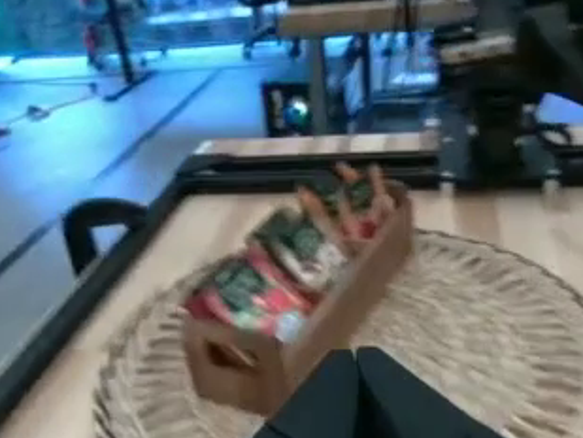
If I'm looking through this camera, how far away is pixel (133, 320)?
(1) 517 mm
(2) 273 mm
1

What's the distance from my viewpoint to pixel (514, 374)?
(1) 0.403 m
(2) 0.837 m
1

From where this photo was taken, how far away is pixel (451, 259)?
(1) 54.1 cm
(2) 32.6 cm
1

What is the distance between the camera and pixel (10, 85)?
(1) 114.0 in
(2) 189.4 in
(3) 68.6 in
2

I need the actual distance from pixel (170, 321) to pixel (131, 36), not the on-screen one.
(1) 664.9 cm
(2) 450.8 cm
2

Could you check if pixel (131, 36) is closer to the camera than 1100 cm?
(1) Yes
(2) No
1

